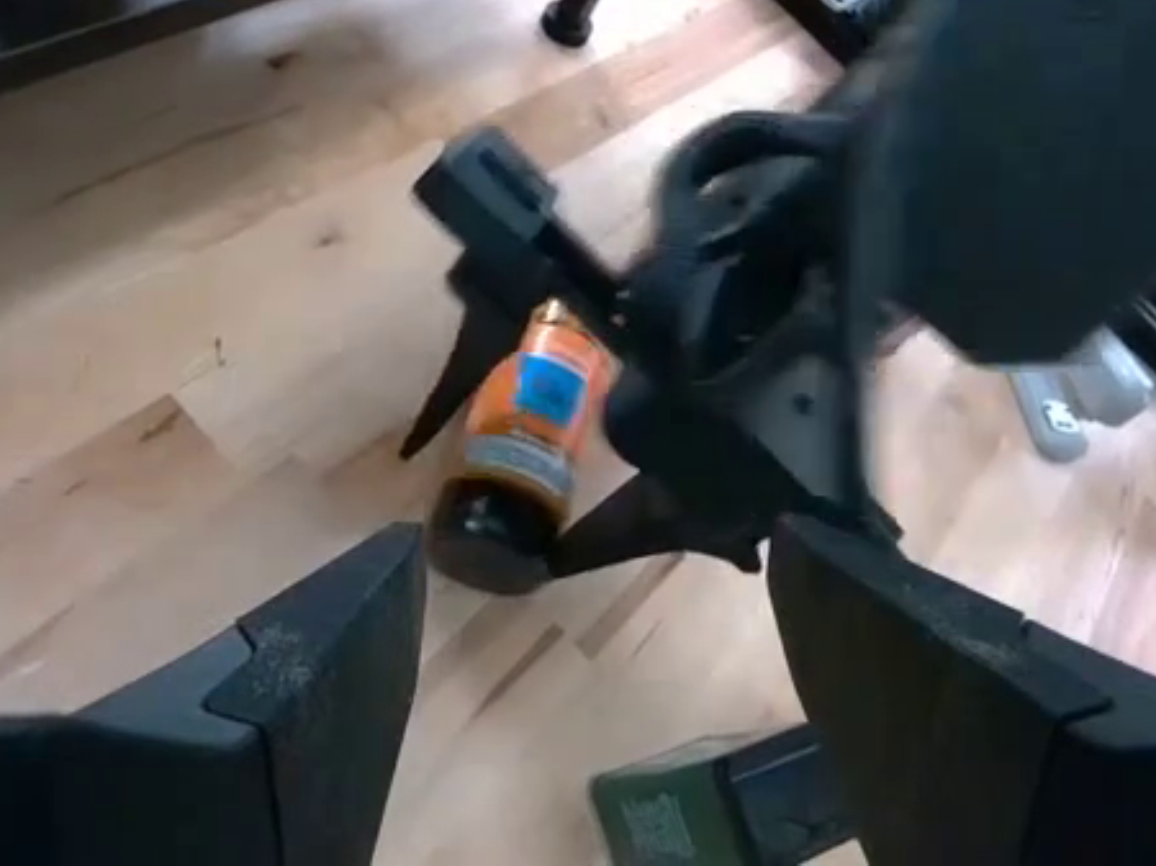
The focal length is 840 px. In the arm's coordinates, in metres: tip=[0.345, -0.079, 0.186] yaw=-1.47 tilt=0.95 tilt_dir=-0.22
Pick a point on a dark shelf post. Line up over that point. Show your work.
Dark shelf post: at (566, 21)
Where the gripper would land: (301, 755)
Offset right in the image ~ 0.093 m
Offset up in the image ~ 0.390 m
Image right, in the arm's axes = (cos(yaw), sin(yaw)) = (cos(-1.47), sin(-1.47)) = (0.101, -0.995)
Image up, in the arm's axes = (-sin(yaw), cos(yaw)) = (0.995, 0.101)
Move = offset right * image right + offset up * image up = 0.093 * (0.101, -0.995) + 0.390 * (0.995, 0.101) = (0.397, -0.053) m
New position = tip + move = (0.345, -0.079) + (0.397, -0.053) = (0.742, -0.132) m
Distance to move = sqrt(0.397**2 + (-0.053)**2) = 0.401 m
Lined up before moving (within 0.02 m)? 0.401 >= 0.02, so no
